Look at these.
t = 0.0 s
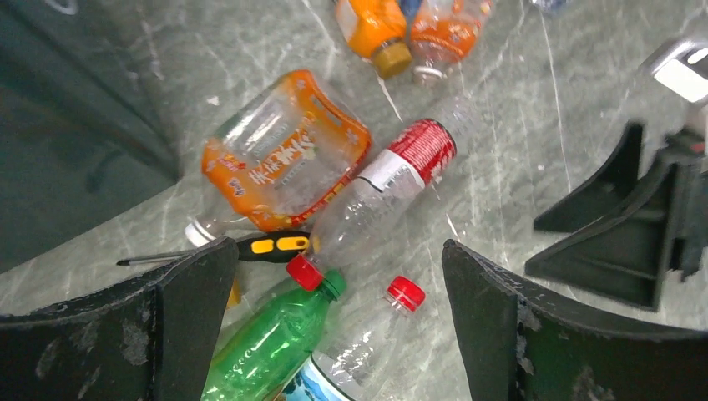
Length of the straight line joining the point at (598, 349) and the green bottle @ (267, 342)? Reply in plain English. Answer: The distance separating the point at (598, 349) and the green bottle @ (267, 342) is roughly 28.1 cm.
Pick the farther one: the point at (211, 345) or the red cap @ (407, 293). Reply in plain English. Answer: Between the point at (211, 345) and the red cap @ (407, 293), the more distant from the lens is the red cap @ (407, 293).
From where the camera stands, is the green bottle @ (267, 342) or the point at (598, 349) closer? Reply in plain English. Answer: When the green bottle @ (267, 342) and the point at (598, 349) are compared by distance to the camera, the closer is the point at (598, 349).
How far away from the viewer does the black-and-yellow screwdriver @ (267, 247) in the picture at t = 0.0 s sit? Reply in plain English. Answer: The camera is separated from the black-and-yellow screwdriver @ (267, 247) in the picture at t = 0.0 s by 33.6 cm.
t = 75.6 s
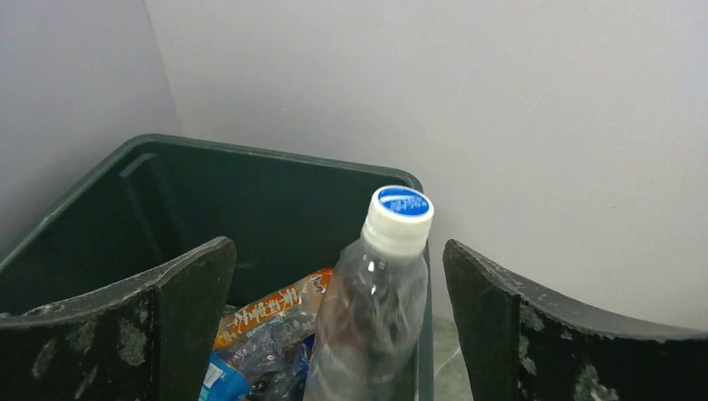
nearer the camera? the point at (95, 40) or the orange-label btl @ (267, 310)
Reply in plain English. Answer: Depth-wise, of the point at (95, 40) and the orange-label btl @ (267, 310), the nearer is the point at (95, 40).
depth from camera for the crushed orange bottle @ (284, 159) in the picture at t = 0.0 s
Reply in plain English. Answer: The distance between the lens and the crushed orange bottle @ (284, 159) in the picture at t = 0.0 s is 33.3 cm.
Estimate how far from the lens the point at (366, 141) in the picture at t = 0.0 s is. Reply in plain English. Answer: The point at (366, 141) in the picture at t = 0.0 s lies at roughly 32.7 cm from the camera.
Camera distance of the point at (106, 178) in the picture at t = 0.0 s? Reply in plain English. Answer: The estimated depth of the point at (106, 178) in the picture at t = 0.0 s from the camera is 29.0 cm.
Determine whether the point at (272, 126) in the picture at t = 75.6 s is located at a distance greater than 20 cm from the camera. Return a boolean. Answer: true
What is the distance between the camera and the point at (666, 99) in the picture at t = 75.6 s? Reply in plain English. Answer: The depth of the point at (666, 99) in the picture at t = 75.6 s is 31.9 cm.
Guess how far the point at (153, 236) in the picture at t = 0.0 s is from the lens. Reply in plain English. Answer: Seen from the camera, the point at (153, 236) in the picture at t = 0.0 s lies at a depth of 36.4 cm.
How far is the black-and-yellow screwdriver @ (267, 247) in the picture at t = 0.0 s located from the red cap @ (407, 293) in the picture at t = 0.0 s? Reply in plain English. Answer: The 3D distance between the black-and-yellow screwdriver @ (267, 247) in the picture at t = 0.0 s and the red cap @ (407, 293) in the picture at t = 0.0 s comes to 13.4 cm.
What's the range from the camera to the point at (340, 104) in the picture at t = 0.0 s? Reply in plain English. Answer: The point at (340, 104) in the picture at t = 0.0 s lies at roughly 32.6 cm from the camera.
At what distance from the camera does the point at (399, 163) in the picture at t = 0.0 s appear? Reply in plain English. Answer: The camera sees the point at (399, 163) in the picture at t = 0.0 s at a depth of 30.9 cm.
